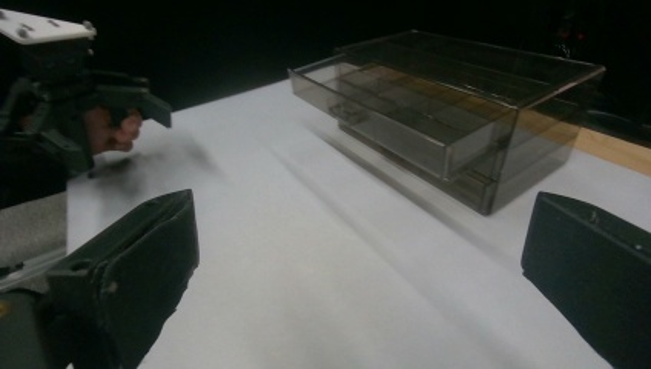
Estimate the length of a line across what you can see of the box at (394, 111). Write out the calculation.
Physical size ≈ 29.4 cm
Endpoints: (294, 92), (572, 145)
Size in pixels = √((572 − 294)² + (145 − 92)²) = 283 px
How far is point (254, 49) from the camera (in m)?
0.60
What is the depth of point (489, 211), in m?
0.30
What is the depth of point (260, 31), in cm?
59.2
